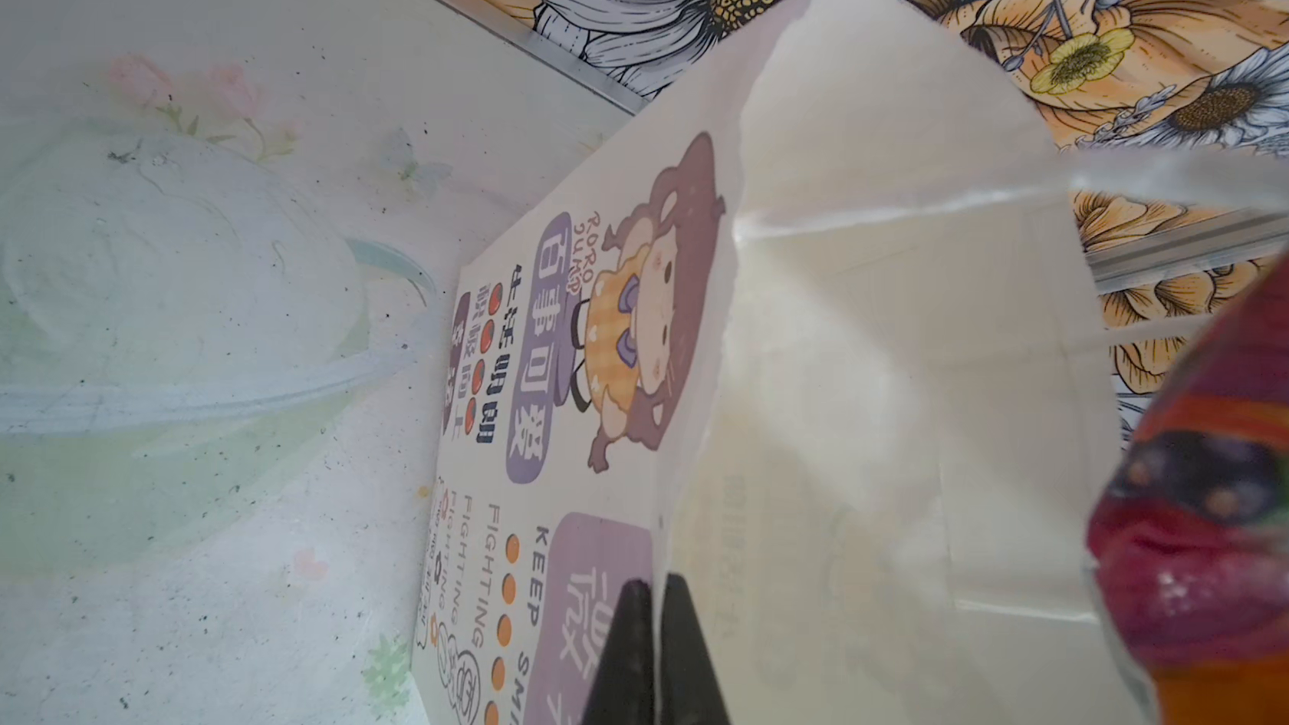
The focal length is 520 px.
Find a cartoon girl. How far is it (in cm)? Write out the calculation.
Position in the image: (636, 322)
Opposite edges: (603, 470), (669, 168)
Size in pixels = √((669 - 603)² + (470 - 168)²) = 309 px
True size ≈ 7.1 cm
Depth = focal length × true size / size in pixels = 520 × 7.1 / 309 = 11.9 cm
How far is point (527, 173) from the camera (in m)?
0.383
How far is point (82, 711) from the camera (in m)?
0.206
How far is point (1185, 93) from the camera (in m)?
0.438
